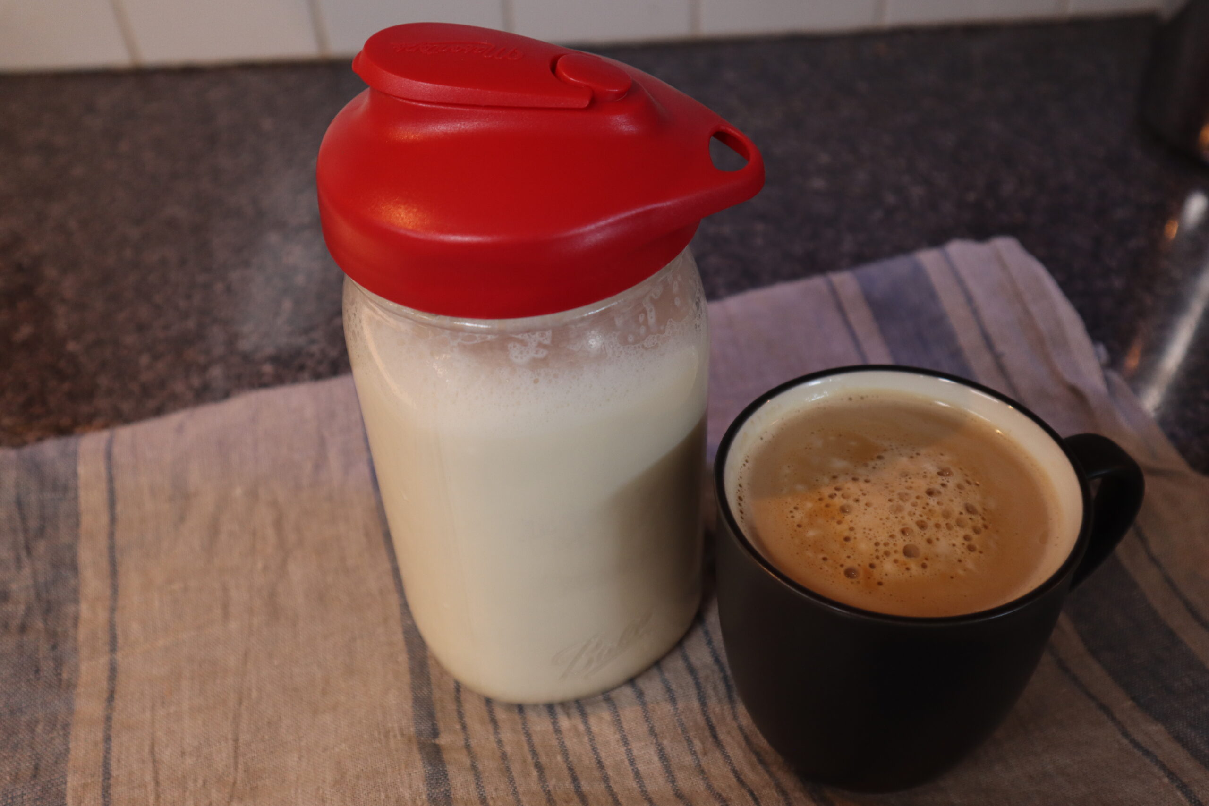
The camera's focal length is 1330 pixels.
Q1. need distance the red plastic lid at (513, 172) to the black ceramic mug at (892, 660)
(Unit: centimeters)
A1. 15.3 centimeters

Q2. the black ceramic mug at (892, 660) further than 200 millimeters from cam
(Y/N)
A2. Y

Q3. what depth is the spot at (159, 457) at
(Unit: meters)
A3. 0.506 meters

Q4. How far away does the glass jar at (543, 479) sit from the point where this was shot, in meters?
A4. 0.361 meters

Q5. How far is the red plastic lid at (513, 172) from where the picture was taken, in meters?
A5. 0.322 meters

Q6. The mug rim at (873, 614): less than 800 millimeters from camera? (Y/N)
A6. Y

